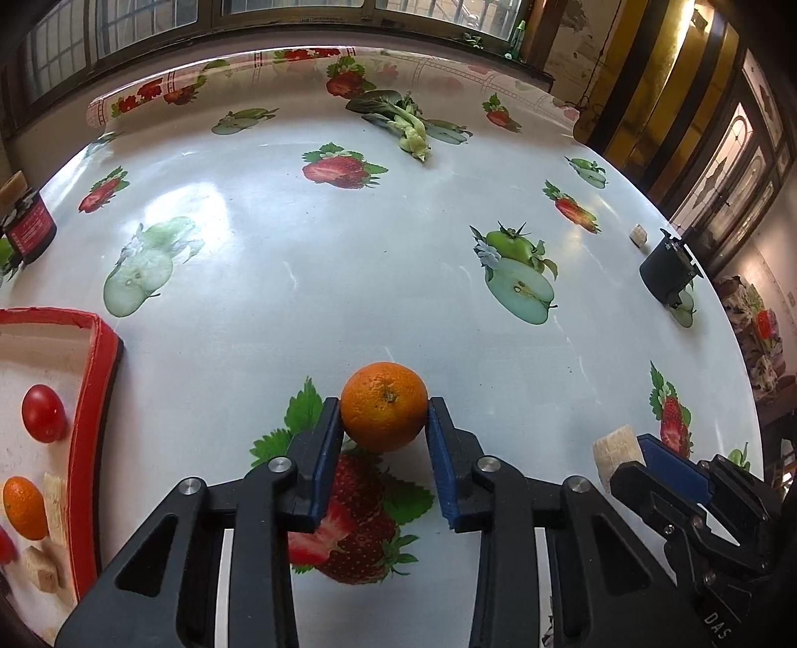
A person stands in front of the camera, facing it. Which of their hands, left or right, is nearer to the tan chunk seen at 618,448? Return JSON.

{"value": "left"}

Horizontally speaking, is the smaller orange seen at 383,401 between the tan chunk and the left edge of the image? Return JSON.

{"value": "yes"}

